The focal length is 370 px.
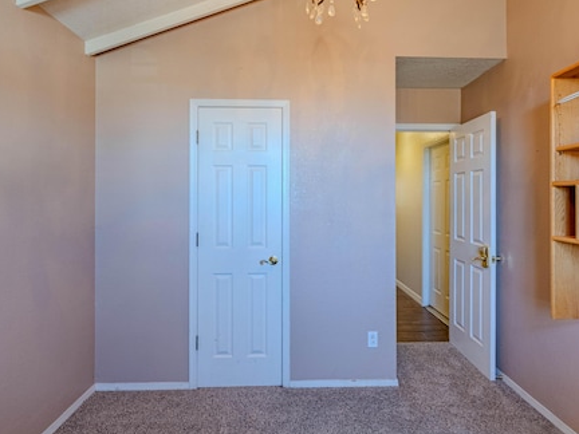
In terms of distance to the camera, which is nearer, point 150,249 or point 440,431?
point 440,431

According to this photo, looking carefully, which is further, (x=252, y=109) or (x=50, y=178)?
(x=252, y=109)

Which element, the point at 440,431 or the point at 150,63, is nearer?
the point at 440,431

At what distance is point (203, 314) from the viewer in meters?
2.66

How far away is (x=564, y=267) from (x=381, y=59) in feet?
5.79

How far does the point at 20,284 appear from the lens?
1.91 meters

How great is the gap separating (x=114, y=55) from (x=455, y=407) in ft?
10.9

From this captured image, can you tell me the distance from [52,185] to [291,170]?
1.48 meters

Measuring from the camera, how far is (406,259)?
214 inches

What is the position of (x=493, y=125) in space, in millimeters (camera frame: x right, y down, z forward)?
(1461, -653, 2596)

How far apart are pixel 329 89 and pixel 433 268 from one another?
298 centimetres

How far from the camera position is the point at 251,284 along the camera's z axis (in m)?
2.67

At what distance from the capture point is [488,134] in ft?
8.66

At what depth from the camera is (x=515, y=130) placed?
256 cm

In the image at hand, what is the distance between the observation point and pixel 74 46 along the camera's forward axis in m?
2.38

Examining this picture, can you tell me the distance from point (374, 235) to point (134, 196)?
5.70 ft

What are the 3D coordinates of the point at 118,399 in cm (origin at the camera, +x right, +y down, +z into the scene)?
(-116, 125, 251)

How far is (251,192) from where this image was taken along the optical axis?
2.65m

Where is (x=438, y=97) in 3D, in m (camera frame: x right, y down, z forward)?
(1.37, -1.10, 3.35)

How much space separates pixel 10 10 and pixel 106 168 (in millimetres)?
1029

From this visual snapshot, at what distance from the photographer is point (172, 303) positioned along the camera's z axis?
8.67 ft
